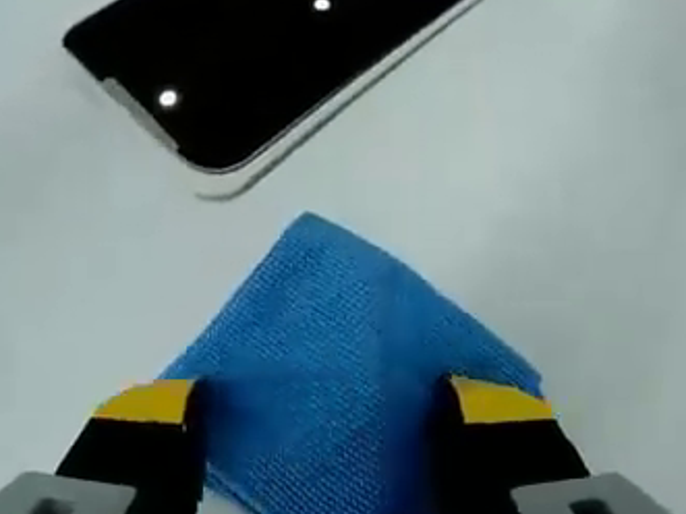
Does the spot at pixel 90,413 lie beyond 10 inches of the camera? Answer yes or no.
no
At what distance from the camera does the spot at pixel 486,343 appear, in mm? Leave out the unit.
137
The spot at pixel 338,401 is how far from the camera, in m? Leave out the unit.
0.125
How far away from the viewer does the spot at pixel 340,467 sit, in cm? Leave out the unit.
11.7
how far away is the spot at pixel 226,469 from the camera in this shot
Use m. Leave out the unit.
0.117
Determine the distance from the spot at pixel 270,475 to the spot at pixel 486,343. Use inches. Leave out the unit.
3.1
